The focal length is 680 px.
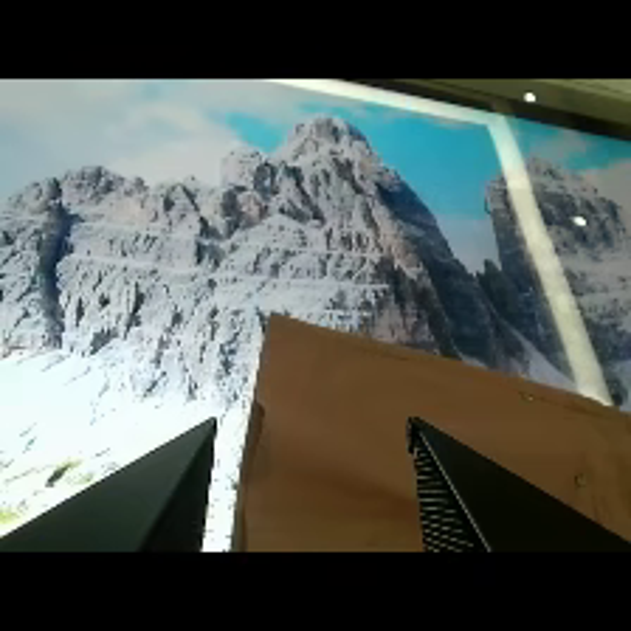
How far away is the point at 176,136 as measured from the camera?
2.340 ft

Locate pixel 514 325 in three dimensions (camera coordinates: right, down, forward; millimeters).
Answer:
(218, -2, 670)

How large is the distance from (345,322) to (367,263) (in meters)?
0.087

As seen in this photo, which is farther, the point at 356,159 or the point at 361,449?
the point at 356,159

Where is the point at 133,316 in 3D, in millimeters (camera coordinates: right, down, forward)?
(-130, -9, 548)

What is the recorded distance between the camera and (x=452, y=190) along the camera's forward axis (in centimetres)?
78.9

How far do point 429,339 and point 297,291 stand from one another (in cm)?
13.0

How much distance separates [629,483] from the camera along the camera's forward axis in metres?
0.565

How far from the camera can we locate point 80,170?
641 millimetres

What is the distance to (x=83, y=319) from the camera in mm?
534

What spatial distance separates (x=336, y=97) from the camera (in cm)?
85.0

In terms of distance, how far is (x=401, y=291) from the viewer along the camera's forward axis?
25.86 inches

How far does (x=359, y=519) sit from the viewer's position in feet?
1.558

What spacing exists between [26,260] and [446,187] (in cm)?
47.5

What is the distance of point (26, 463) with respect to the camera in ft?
1.481

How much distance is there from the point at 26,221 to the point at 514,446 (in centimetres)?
45.2

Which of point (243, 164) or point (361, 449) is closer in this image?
point (361, 449)

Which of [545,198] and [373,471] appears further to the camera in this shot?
[545,198]

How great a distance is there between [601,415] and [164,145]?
498 mm

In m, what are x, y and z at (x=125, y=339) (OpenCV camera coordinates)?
(-0.132, 0.009, 0.532)

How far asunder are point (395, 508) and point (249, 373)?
0.154 metres
